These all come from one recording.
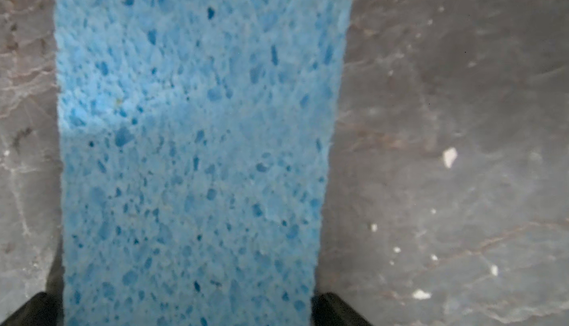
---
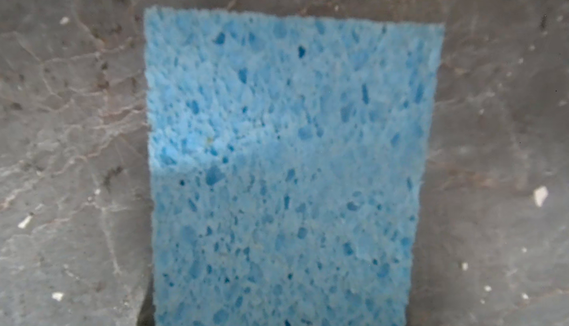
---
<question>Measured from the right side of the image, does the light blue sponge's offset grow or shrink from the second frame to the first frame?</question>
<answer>grow</answer>
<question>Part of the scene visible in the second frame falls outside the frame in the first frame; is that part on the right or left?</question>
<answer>left</answer>
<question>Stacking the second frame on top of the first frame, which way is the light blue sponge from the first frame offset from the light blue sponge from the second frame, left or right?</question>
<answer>left</answer>
